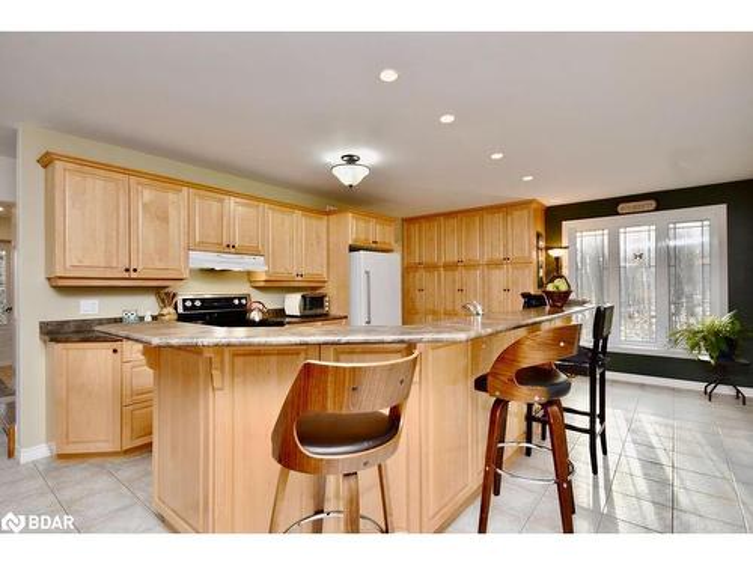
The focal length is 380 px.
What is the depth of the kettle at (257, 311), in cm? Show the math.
Opposite edges: (257, 300), (257, 322)
Real size ≈ 23.6 cm
Apparent size = 322 - 300 = 22 px
Depth = focal length × real size / apparent size = 380 × 23.6 / 22 = 407.6 cm
